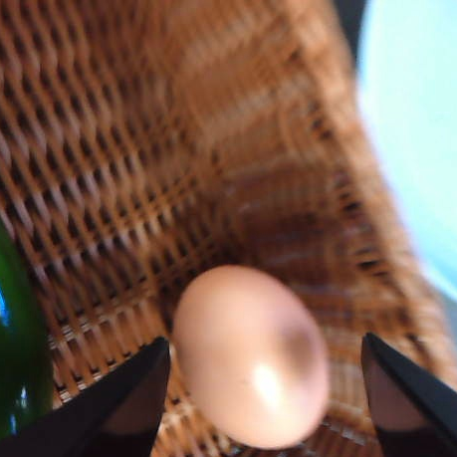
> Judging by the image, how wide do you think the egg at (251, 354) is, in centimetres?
4.5 centimetres
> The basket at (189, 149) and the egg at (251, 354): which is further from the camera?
The basket
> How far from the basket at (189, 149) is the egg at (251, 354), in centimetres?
7.3 centimetres
